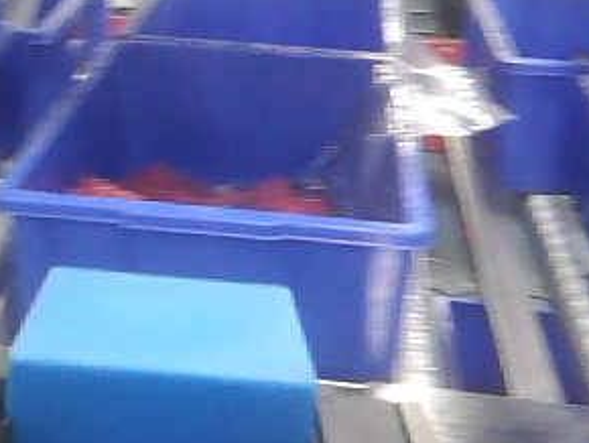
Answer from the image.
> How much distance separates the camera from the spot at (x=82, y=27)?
around 137.6 centimetres
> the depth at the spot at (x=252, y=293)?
around 12.7 centimetres
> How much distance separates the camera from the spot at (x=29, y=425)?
around 10.3 centimetres
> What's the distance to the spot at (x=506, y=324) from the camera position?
around 96.0 centimetres
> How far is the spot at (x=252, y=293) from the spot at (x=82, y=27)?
around 131.2 centimetres
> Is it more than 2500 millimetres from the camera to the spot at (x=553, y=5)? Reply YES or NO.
NO
